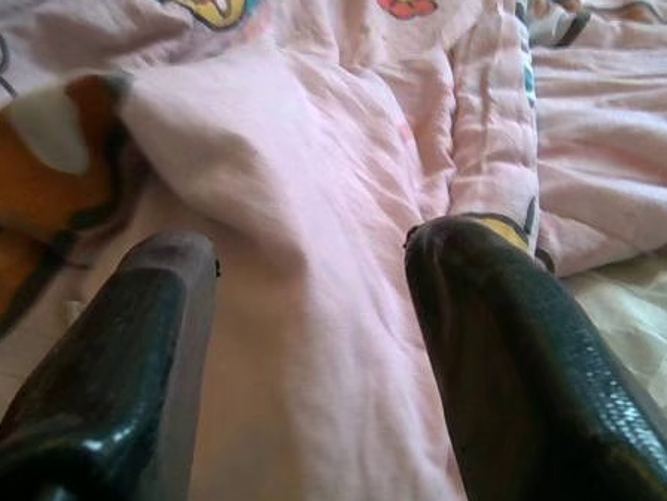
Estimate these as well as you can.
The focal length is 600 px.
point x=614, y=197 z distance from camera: 310 mm
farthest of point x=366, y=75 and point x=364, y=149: point x=366, y=75
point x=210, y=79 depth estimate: 224 mm
